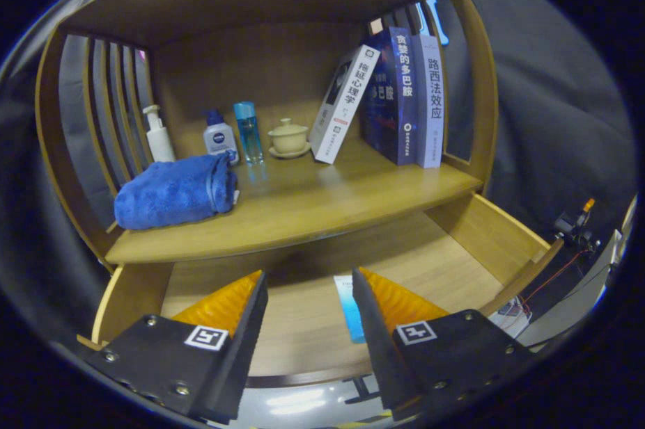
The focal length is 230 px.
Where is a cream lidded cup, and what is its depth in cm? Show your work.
Position in the image: (288, 137)
Opposite edges: (270, 139), (306, 137)
Span in pixels = √((306 − 270)² + (139 − 137)²) = 36 px
True span ≈ 7.1 cm
Distance from the camera = focal length × true span ÷ span in pixels = 230 × 7.1 ÷ 36 = 45.4 cm
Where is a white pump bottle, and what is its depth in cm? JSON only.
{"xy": [159, 135], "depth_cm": 36.6}
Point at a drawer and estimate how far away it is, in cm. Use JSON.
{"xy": [485, 234], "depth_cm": 24.9}
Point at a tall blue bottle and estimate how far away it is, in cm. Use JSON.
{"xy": [249, 131], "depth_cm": 41.8}
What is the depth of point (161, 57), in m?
0.355
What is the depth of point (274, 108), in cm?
48.9
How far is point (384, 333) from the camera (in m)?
0.070
